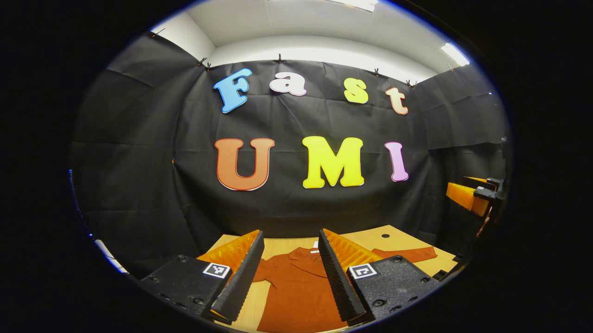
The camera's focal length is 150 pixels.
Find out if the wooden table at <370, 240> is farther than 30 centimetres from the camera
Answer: Yes.
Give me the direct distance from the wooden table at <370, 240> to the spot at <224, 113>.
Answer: 116.7 centimetres.
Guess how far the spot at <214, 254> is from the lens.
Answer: 8.2 centimetres.
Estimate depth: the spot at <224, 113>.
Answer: 72.9 centimetres.
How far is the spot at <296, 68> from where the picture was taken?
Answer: 77.8 centimetres.
